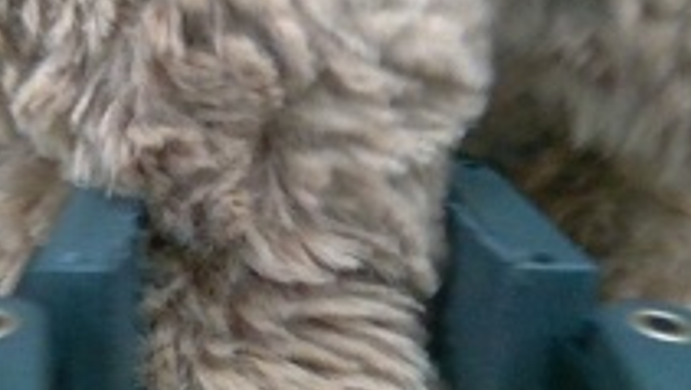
Q1. Please tell me the depth of the furry limb at (x=230, y=50) as seen from the camera. (Unit: cm) Format: JSON
A1. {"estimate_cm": 7.7}

Q2. Depth of the surface at (x=463, y=385) from the viewer (cm)? Format: JSON
A2. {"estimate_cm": 8.4}

Q3. What's the range from the camera to the surface at (x=453, y=385) (cm)? Format: JSON
A3. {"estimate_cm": 8.6}

Q4. depth from camera for the surface at (x=394, y=188)
(Unit: cm) Format: JSON
A4. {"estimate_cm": 8.1}

Q5. Report the depth value at the surface at (x=280, y=63). (Unit: cm) Format: JSON
A5. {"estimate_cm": 7.9}

Q6. Depth estimate for the surface at (x=358, y=349), please. (Unit: cm) Format: JSON
A6. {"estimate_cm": 8.2}

Q7. Checking: how far is the surface at (x=14, y=217) from my camera right now (cm)? Format: JSON
A7. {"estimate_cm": 8.7}

